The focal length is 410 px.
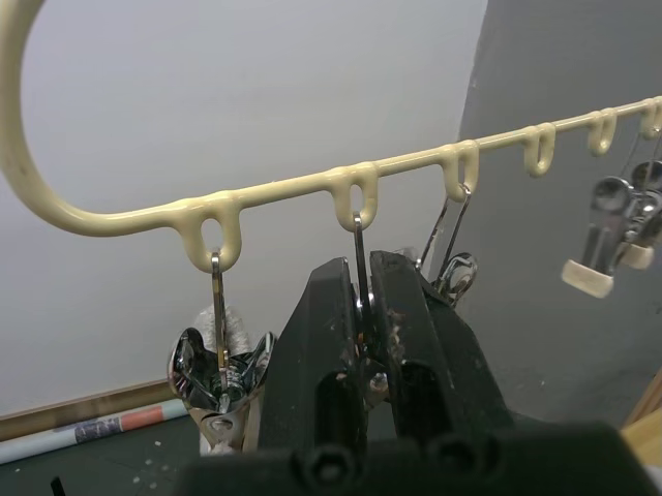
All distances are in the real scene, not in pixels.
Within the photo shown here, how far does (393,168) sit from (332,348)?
83 mm

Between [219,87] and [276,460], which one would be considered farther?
[219,87]

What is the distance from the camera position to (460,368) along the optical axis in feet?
0.216

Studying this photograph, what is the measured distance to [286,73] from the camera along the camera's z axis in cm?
74.3

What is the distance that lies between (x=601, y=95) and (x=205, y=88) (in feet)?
2.152

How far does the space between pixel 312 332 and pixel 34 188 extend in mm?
82

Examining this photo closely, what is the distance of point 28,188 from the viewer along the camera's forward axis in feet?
0.329

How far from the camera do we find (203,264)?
116 mm

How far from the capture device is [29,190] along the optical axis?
0.101 meters

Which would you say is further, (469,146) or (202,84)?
(202,84)

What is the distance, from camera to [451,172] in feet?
0.537

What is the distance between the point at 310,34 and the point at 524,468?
0.793 meters

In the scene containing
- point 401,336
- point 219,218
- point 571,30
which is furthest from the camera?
point 571,30

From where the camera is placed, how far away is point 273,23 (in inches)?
27.28

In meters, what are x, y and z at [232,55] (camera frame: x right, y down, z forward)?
(-0.169, -0.324, 0.691)

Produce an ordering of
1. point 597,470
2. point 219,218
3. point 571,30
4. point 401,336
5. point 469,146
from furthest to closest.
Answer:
point 571,30 > point 469,146 > point 219,218 > point 401,336 > point 597,470

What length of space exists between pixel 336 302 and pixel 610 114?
15.8 cm

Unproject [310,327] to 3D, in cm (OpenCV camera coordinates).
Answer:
(-0.4, 1.5, 7.4)

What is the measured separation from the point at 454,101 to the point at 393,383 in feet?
3.139

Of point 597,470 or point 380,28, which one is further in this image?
point 380,28

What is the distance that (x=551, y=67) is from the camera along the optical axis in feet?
2.353

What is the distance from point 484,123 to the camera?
0.852 metres

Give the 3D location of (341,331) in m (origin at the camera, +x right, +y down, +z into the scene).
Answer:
(0.002, 0.015, 0.073)
